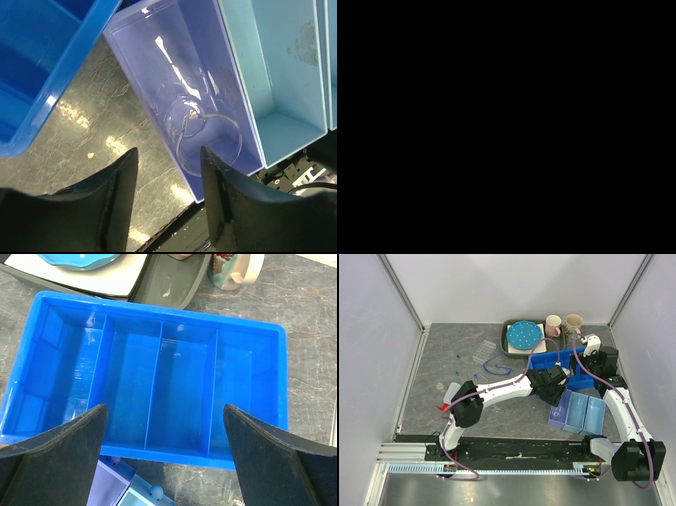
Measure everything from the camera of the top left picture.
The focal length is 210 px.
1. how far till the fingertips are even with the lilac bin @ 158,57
9.7 centimetres
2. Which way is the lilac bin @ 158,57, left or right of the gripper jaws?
left
